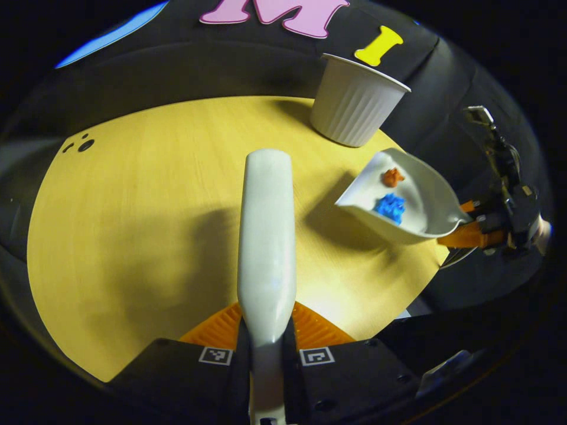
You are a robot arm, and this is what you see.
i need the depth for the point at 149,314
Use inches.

4.8

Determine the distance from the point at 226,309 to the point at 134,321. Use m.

0.113

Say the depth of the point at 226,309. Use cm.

11.7

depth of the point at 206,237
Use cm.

18.1

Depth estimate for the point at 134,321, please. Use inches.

4.4

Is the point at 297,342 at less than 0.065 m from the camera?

no

